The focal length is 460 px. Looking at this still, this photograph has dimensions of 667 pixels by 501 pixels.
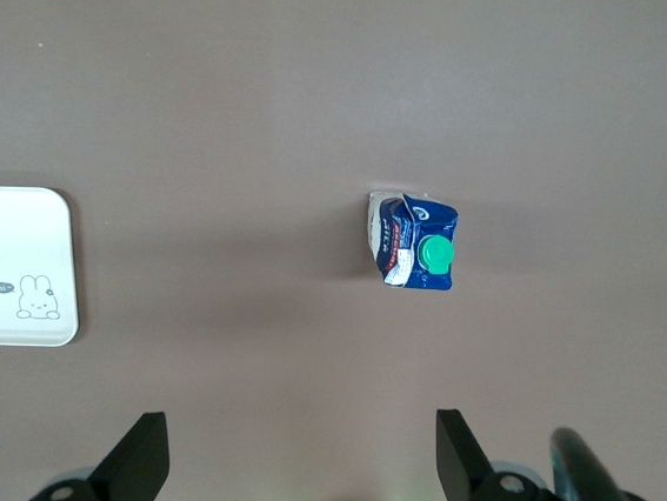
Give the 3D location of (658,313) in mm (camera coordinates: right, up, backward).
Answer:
(453, -88, -630)

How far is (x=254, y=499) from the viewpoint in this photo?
0.690 meters

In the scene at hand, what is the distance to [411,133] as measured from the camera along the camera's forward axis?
585mm

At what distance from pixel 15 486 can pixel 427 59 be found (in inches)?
33.79

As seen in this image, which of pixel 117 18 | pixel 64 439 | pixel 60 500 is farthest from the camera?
pixel 64 439

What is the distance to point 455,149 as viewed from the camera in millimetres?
589

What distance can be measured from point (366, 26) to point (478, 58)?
0.145 metres

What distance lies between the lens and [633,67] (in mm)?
568

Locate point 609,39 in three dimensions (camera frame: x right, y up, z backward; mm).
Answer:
(343, 262, -562)

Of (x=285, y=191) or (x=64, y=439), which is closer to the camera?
(x=285, y=191)

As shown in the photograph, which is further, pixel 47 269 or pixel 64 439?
pixel 64 439

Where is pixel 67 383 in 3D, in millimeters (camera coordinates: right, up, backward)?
(-386, -194, -654)

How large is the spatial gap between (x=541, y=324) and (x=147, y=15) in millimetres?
657

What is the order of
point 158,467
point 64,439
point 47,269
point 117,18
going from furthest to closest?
point 64,439, point 47,269, point 117,18, point 158,467

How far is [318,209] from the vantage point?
0.605 m

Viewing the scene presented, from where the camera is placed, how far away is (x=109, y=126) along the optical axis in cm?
58.4

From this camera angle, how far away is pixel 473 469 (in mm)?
114

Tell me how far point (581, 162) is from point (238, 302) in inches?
19.43

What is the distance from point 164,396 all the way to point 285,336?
20.2 cm

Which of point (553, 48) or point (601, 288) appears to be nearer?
point (553, 48)

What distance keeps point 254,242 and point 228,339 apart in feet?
0.472

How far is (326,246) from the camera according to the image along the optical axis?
61.4 cm

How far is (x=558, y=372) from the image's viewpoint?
0.648 metres
